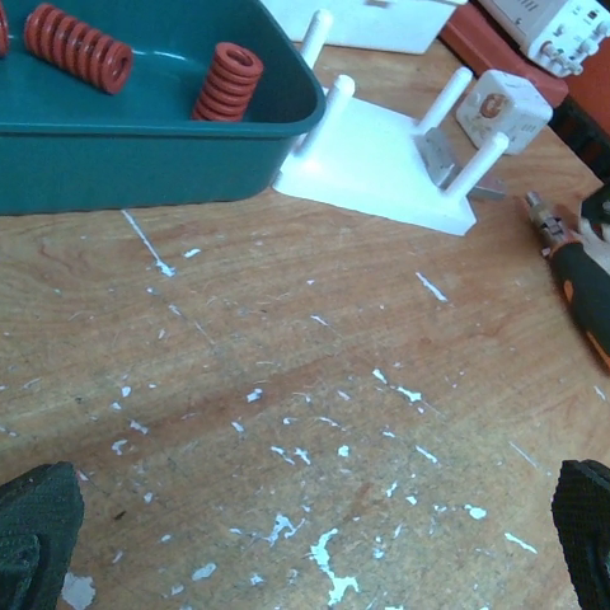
(1) From what the wrist cam shows, up or down to be dead-on the teal bin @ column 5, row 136?
Solution: up
(2) If the gripper were to line up with the screwdriver @ column 604, row 311, would it shift left or right?
Solution: right
(3) Is the teal bin beyond where the jaws end up after a 0.07 m advance along their pointing direction?
Solution: yes
